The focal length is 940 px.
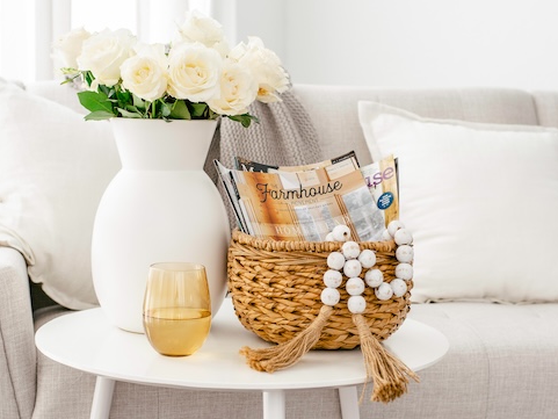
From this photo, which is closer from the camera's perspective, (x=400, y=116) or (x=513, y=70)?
(x=400, y=116)

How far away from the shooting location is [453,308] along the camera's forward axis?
1899mm

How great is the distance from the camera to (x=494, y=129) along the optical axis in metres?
2.15

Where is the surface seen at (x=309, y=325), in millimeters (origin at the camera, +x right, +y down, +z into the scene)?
(39, 148, 1193)

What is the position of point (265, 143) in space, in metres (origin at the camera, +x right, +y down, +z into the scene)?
(-0.03, -0.14, 1.94)

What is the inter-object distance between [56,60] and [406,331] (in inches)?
25.8

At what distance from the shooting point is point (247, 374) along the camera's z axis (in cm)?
113

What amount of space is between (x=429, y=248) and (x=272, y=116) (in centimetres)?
44

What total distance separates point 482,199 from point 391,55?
5.37 feet

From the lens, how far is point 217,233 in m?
1.33

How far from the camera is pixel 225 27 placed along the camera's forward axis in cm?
332

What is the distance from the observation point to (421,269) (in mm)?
1957

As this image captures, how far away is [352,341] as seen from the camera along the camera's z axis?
122 centimetres

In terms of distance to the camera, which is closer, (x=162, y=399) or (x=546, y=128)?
(x=162, y=399)

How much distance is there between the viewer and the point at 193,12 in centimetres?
129

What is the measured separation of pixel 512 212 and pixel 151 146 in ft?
3.13

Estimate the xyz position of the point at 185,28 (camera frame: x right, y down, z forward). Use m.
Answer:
(-0.13, -0.24, 1.27)

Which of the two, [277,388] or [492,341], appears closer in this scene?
[277,388]

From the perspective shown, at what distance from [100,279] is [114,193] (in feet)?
0.41

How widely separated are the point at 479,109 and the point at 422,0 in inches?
48.9

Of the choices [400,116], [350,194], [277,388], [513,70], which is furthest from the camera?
[513,70]

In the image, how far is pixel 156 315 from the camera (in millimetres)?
1176

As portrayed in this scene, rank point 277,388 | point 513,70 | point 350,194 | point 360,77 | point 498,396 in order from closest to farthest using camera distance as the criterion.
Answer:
1. point 277,388
2. point 350,194
3. point 498,396
4. point 513,70
5. point 360,77
